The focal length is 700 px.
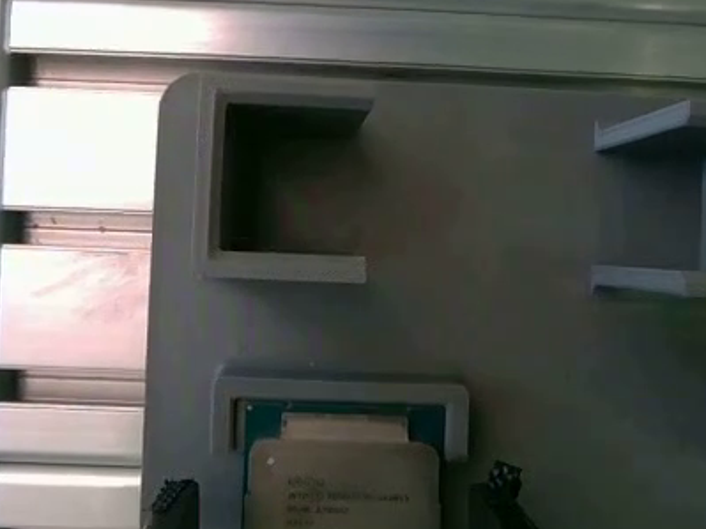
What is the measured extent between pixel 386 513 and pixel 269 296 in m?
0.056

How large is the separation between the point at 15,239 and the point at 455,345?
11.4 cm

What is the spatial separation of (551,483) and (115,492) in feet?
0.354

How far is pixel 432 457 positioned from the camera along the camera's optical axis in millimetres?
160

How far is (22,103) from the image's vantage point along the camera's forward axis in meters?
0.168

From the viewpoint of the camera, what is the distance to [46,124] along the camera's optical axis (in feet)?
0.556

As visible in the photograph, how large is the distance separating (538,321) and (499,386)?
0.061 feet

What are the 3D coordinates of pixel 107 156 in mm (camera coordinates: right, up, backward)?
(-62, 27, -171)

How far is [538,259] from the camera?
0.580ft

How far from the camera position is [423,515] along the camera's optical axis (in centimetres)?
16.0

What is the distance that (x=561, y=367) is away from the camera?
0.178m

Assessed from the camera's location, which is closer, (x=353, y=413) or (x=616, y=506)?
(x=353, y=413)

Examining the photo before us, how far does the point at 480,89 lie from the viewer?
174mm

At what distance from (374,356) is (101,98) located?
0.094m

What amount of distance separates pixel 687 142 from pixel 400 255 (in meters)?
0.068

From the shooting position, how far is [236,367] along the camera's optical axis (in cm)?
16.9

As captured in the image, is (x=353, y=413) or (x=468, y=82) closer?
(x=353, y=413)

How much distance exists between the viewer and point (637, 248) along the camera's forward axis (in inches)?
7.04

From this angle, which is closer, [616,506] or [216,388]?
[216,388]

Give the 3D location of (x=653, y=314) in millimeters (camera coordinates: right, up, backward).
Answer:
(74, -12, -180)

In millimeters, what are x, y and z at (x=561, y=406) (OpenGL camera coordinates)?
(51, -34, -179)
